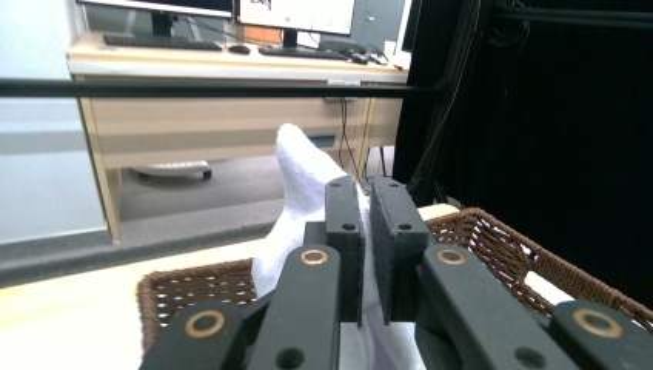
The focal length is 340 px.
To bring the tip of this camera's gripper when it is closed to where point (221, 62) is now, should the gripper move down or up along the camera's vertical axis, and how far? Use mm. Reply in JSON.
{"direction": "up", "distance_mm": 492}

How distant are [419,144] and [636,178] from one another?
0.818m

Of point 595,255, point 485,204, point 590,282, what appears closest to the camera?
point 590,282

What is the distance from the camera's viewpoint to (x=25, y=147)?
1.105m

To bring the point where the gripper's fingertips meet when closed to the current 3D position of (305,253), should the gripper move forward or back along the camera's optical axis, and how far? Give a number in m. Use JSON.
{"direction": "back", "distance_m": 0.044}

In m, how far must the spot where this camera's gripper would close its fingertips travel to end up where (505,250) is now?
0.353

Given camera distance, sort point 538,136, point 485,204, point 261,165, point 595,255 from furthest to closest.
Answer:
point 261,165, point 485,204, point 538,136, point 595,255

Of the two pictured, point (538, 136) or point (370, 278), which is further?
point (538, 136)

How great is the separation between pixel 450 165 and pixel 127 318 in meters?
1.526

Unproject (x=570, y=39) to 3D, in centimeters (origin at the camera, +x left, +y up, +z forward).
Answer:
(-87.1, 52.1, 118.4)

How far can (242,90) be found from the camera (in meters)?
1.117

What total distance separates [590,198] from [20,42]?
6.353ft

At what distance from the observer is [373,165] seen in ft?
6.609

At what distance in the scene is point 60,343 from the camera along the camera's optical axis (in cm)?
33.1

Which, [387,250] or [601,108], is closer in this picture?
[387,250]

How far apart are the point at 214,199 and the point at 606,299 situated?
169.5 cm

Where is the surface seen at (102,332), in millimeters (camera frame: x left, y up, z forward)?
(235, -154, 346)

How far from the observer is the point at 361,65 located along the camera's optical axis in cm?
167.1

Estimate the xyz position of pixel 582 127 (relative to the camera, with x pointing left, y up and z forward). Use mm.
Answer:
(-915, 207, 1185)

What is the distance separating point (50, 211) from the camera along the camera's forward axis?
1.232m

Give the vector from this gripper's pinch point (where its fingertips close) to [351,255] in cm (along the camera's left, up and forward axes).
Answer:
(0.4, -0.9, -3.3)

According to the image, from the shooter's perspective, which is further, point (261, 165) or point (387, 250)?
point (261, 165)

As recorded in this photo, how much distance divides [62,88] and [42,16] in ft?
1.122

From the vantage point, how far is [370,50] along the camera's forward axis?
2032 mm

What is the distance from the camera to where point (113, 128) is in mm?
1228

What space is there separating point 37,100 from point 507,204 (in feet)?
5.984

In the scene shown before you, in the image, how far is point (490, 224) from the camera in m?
0.409
